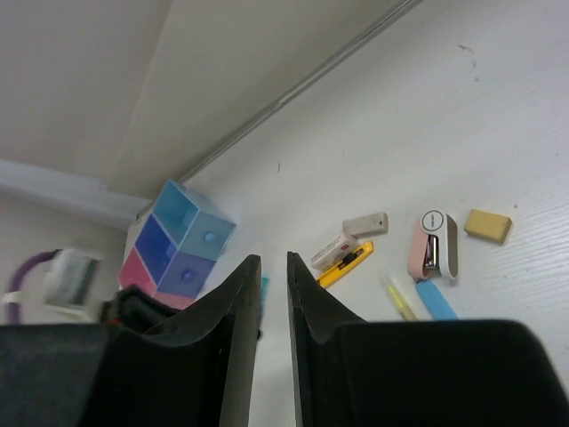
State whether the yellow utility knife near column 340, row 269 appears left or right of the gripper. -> Right
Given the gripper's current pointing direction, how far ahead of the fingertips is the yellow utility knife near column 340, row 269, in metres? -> 0.135m
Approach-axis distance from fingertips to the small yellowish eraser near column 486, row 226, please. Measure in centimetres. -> 11.0cm
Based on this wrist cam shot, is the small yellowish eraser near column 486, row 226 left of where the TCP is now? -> No
